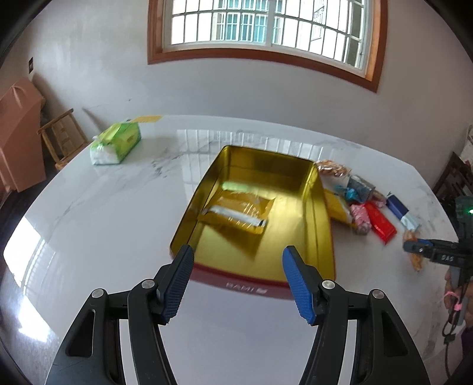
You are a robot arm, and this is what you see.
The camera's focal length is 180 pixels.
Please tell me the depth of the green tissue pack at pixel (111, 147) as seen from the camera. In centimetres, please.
Around 34 centimetres.
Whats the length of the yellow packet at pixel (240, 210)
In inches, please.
Around 3 inches.
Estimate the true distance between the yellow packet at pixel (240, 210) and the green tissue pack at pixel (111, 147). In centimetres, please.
Around 34 centimetres.
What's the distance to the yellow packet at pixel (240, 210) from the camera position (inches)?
Around 10 inches.
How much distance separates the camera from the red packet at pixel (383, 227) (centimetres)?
Around 25 centimetres.
